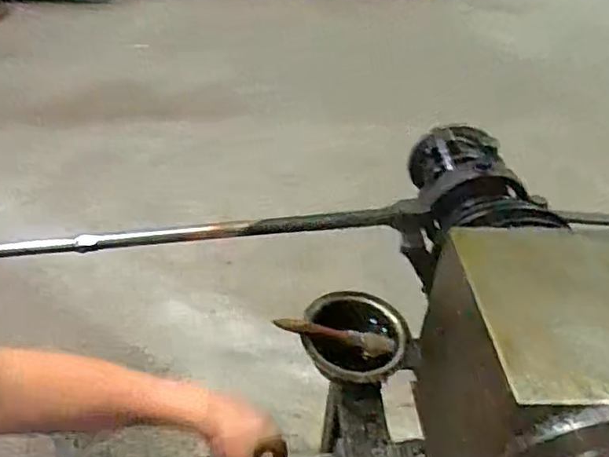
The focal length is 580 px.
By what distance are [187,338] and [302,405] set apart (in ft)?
1.217

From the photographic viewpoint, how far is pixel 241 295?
70.14 inches

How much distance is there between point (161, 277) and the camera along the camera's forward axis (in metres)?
1.724

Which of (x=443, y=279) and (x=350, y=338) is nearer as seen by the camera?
(x=443, y=279)

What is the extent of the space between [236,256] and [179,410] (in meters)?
1.186

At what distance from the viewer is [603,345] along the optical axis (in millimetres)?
421

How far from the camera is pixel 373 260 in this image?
5.388ft

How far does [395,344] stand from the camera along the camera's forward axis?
73.7 cm

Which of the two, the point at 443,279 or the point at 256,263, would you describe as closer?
the point at 443,279

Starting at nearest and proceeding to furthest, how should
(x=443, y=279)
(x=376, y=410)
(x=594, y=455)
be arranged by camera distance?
(x=594, y=455)
(x=443, y=279)
(x=376, y=410)

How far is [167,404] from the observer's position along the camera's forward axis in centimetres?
53.6

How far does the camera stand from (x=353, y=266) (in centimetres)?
168.0

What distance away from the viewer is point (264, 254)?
1.712 metres

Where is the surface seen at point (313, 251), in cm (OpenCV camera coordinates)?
(2.5, 6.7, 168.3)

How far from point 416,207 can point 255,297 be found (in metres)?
1.199

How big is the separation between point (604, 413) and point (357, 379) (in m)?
0.327

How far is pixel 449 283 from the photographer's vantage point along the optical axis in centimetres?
57.5

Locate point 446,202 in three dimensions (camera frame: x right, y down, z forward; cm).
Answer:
(15.4, -2.9, 63.2)

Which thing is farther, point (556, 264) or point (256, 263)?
point (256, 263)

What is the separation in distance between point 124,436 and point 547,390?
1.234 metres

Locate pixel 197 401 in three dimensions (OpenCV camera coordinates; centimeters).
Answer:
(-10.1, 16.3, 55.0)

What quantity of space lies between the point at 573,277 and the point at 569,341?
0.070m

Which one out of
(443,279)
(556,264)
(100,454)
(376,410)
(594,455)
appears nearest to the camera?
(594,455)
